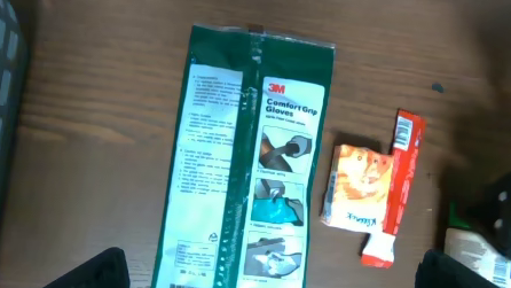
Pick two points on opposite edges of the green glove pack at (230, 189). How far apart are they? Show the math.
True span ≈ 12.8 cm
Endpoints: (168, 182), (309, 200)
Apparent span = sqrt((309 - 168)^2 + (200 - 182)^2) = 142 px
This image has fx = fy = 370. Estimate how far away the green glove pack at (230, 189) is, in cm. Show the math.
Depth = focal length * true span / apparent span = 370 * 12.8 / 142 = 33.4 cm
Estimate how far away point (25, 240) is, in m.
0.314
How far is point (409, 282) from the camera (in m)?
0.363
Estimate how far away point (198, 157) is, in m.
0.334
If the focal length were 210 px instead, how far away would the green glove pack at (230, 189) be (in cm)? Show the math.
Depth = focal length * true span / apparent span = 210 * 12.8 / 142 = 18.9 cm
